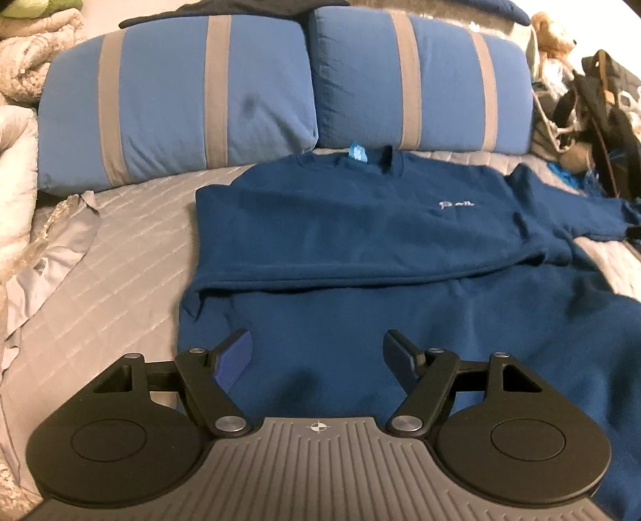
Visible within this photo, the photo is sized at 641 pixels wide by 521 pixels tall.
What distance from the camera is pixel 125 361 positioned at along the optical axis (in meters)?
0.08

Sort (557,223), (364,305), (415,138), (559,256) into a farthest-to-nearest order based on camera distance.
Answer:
(415,138) > (557,223) > (559,256) > (364,305)

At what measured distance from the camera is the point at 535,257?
27.6 cm

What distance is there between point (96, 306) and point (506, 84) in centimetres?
87.0

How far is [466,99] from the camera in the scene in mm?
509

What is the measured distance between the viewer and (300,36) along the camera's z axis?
1.484ft

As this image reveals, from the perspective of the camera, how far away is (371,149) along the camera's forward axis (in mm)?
509

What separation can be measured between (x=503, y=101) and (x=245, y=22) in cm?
58.5

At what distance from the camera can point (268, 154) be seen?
50.8 centimetres

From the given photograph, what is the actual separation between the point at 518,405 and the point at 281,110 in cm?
52.9

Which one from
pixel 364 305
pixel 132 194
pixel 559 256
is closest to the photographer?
pixel 364 305

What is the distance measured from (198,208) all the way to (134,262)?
0.10m

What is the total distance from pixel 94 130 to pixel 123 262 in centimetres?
27.8

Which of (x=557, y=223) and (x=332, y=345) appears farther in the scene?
(x=557, y=223)

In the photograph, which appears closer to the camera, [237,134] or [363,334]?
[363,334]

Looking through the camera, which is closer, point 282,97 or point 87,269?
point 87,269

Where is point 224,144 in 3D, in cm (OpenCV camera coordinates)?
(-16.3, -21.9, 47.5)

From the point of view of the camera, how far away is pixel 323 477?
0.149 feet

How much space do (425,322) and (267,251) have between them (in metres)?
0.16

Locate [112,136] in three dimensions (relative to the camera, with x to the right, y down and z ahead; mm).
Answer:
(-352, -229, 388)

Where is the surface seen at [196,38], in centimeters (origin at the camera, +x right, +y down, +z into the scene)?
(-21.2, -40.6, 37.7)

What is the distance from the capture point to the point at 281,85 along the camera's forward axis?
45.6 cm

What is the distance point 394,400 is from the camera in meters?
0.18
